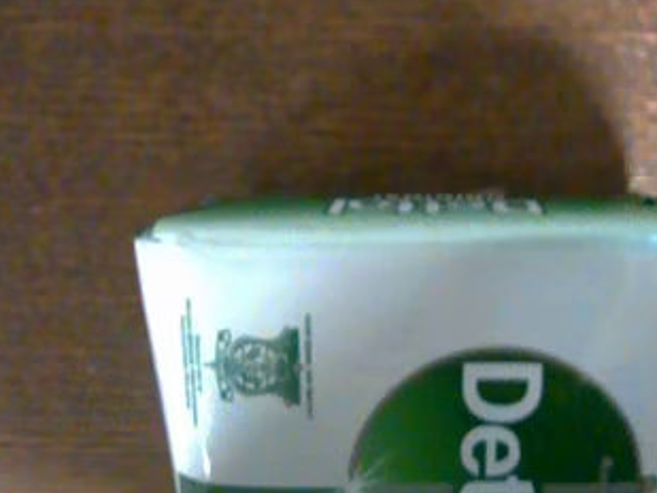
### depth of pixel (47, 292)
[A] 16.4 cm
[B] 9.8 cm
B

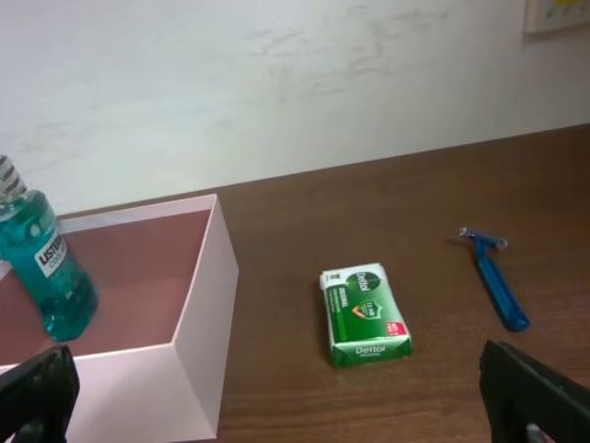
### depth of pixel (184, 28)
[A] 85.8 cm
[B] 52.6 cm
B

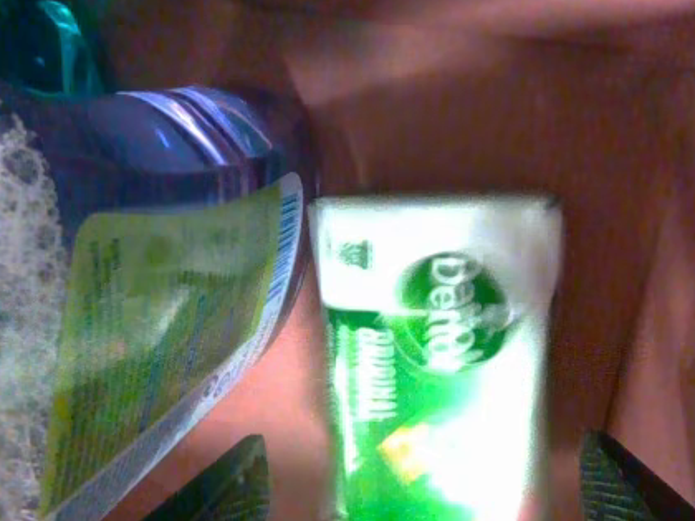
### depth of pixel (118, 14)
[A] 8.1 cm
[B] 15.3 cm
B

